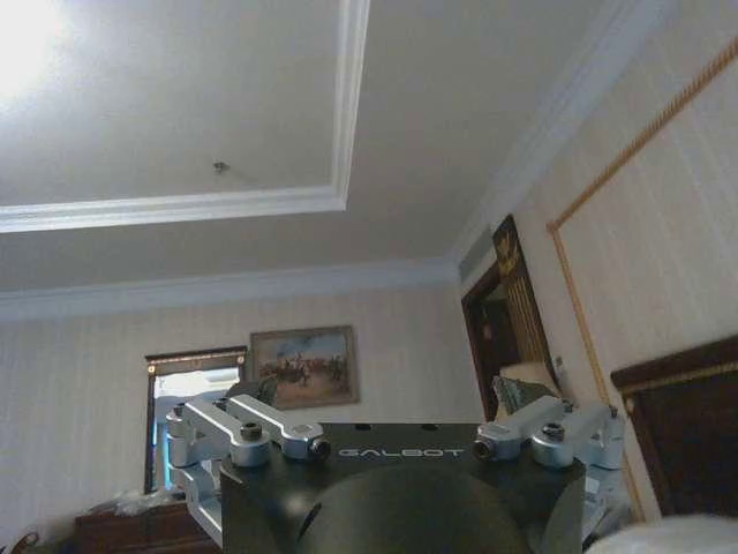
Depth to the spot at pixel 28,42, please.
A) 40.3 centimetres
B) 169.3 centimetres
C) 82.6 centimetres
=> B
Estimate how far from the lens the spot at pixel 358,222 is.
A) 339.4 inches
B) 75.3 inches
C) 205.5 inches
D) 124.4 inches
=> D
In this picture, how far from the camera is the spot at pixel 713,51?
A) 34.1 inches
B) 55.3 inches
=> B
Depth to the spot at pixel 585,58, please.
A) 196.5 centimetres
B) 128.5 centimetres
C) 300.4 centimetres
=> A
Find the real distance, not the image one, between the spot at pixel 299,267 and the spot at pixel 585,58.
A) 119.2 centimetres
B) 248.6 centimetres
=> B
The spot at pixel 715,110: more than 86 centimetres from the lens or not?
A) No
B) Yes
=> B
